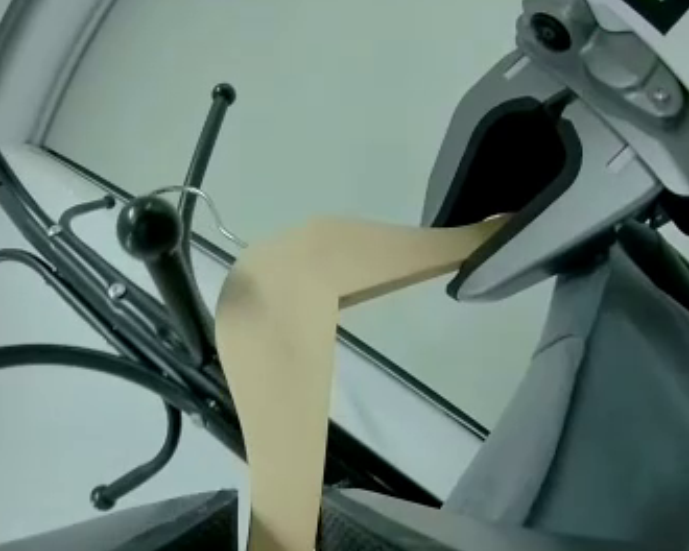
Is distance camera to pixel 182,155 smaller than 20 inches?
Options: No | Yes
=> No
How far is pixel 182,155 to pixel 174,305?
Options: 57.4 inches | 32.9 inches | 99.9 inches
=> 32.9 inches
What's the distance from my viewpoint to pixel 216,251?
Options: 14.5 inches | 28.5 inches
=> 28.5 inches
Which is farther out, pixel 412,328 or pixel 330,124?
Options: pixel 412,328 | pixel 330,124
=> pixel 330,124
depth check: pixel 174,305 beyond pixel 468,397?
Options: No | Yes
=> No
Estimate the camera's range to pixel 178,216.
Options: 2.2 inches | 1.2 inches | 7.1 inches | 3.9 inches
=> 3.9 inches
